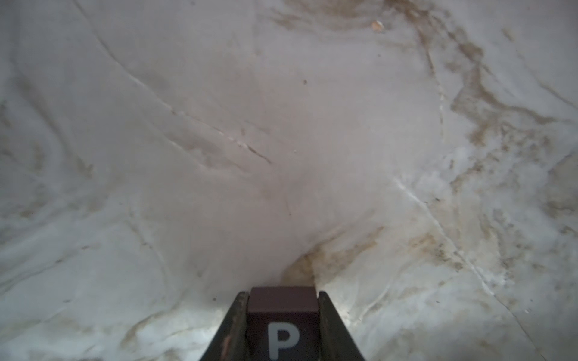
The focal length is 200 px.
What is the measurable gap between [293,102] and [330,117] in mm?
18

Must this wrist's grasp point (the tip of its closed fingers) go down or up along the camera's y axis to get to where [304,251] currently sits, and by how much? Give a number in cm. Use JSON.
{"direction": "up", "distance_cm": 2.2}

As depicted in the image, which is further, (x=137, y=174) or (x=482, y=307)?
(x=482, y=307)

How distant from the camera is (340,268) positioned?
99mm

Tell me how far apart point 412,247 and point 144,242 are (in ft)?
0.415

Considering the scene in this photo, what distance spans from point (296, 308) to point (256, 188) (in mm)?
49

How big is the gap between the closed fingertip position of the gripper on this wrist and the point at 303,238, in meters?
0.029

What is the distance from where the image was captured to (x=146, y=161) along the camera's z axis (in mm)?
85

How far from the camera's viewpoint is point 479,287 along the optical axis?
10.8 cm

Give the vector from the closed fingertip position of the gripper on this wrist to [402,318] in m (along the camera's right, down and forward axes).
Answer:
(0.061, 0.013, 0.010)

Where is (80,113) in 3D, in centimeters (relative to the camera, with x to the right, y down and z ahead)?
(-8.2, -2.8, 8.1)

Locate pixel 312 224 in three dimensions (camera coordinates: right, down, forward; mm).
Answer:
(12, 17, 95)

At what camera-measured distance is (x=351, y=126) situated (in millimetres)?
93

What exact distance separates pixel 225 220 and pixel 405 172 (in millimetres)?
87

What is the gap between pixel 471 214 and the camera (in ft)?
0.340

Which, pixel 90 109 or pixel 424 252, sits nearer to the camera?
pixel 90 109

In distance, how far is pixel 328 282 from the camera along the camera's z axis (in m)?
0.099

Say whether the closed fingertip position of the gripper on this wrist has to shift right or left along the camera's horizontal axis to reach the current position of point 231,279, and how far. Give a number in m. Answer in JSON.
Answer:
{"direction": "left", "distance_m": 0.025}

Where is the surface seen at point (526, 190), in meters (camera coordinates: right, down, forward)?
(0.125, 0.001, 0.106)

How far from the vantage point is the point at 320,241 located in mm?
97

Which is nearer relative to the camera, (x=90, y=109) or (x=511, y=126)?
(x=90, y=109)

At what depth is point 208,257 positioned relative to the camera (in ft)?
0.301

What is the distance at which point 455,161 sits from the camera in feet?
0.328

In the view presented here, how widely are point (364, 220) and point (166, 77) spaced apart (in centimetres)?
10.5

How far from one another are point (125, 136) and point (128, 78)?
2.2 cm
